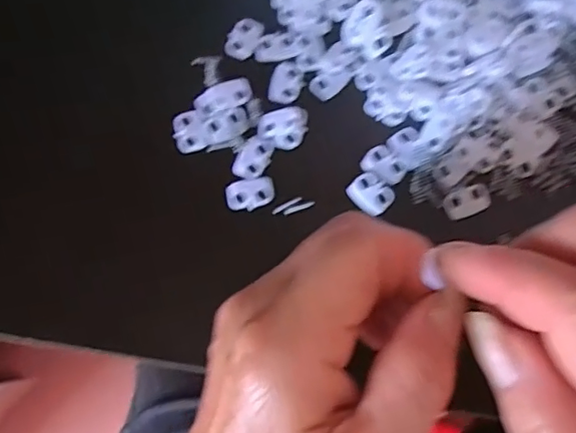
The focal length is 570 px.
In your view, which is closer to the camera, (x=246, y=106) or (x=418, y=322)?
(x=418, y=322)

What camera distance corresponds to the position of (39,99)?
50.1 cm

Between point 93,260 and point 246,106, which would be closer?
point 246,106

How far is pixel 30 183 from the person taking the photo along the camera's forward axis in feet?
1.552

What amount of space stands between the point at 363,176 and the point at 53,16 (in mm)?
399

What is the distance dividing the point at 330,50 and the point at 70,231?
1.040ft

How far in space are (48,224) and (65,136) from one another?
87 mm

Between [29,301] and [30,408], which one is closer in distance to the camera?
[29,301]

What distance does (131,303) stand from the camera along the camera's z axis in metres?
0.521

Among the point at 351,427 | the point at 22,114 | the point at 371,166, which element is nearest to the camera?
the point at 351,427

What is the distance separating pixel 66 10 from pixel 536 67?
44.0 cm

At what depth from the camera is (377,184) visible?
0.253 m

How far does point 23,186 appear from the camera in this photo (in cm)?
46.7

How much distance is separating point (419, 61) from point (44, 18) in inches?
15.56

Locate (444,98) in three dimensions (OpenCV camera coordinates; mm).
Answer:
(71, -54, 256)

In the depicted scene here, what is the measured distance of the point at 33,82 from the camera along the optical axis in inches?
19.66

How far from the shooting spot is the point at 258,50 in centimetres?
26.8

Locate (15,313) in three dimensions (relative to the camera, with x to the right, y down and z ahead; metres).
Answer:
(-0.202, 0.072, 0.425)

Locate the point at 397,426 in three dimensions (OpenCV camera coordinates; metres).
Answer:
(0.030, 0.057, 0.153)

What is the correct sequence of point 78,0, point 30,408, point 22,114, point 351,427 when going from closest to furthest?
point 351,427 → point 22,114 → point 78,0 → point 30,408

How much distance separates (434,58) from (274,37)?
7.6cm

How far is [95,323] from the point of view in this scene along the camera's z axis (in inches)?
19.11

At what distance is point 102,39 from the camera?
0.552m
